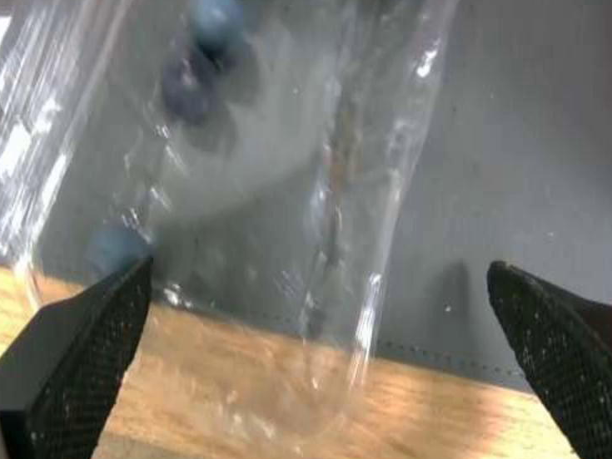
<question>Judging from the image, how far is point <404, 33> from point <97, 85> (centimeters)? A rough figure will do.</question>
<answer>12</answer>
<question>which is deeper point <111, 357> or point <404, 33></question>
<answer>point <404, 33></answer>
<question>distance from camera to point <287, 181> (centimeters)? A rough figure will do.</question>
<answer>15</answer>
<question>How far off is point <97, 85> from whoever took this picture (centimeters)? A rough figure will do.</question>
<answer>16</answer>
<question>Kindly provide the distance between point <499, 22> and point <425, 326>. In centimeters, please. A rough figure will do.</question>
<answer>9</answer>
<question>What's the distance from my viewpoint to point <425, 326> (centimeters)? A rough figure will do.</question>
<answer>14</answer>
